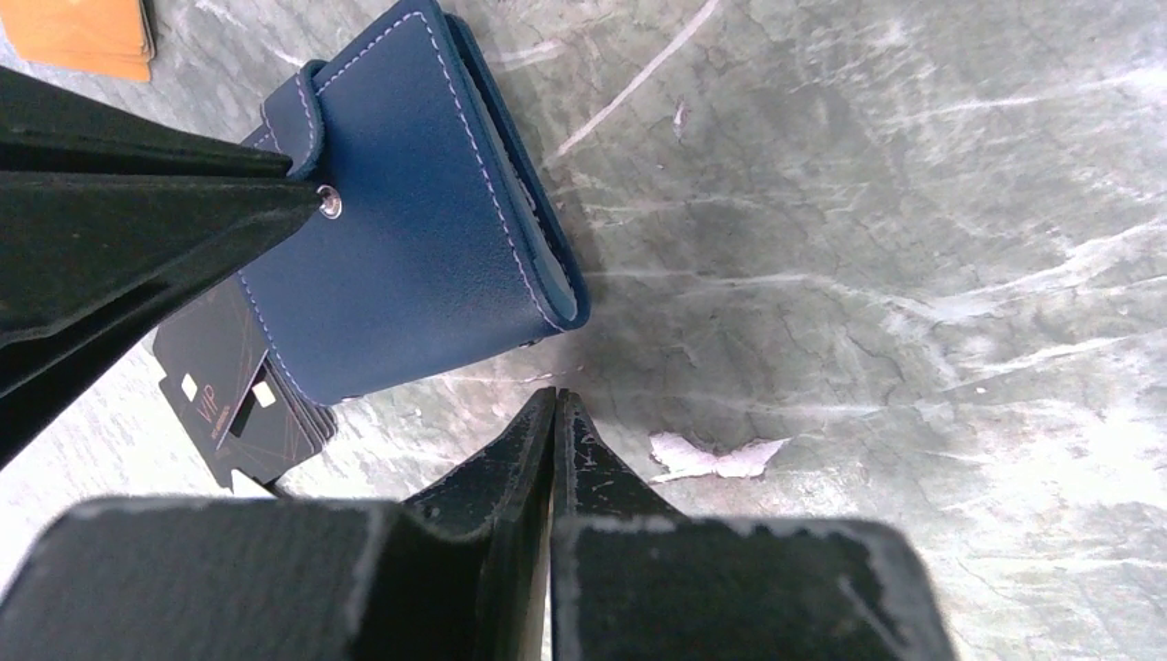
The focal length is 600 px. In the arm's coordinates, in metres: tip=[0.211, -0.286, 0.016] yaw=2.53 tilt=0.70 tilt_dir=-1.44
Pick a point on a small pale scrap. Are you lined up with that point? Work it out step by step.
Small pale scrap: at (747, 460)
Going straight down, the gripper lands at: (569, 394)
Error right in the picture ≈ 0.046 m
Error up in the picture ≈ -0.005 m
Picture right, in the arm's axes = (cos(yaw), sin(yaw)) = (cos(2.53), sin(2.53)) = (-0.819, 0.574)
Picture up, in the arm's axes = (-sin(yaw), cos(yaw)) = (-0.574, -0.819)
Move = error right * picture right + error up * picture up = 0.046 * (-0.819, 0.574) + (-0.005) * (-0.574, -0.819) = (-0.035, 0.030) m
New position = tip + move = (0.211, -0.286) + (-0.035, 0.030) = (0.176, -0.256) m
Length of the move = sqrt((-0.035)^2 + 0.030^2) = 0.046 m
Lined up (within 0.02 m)? 0.046 >= 0.02, so no
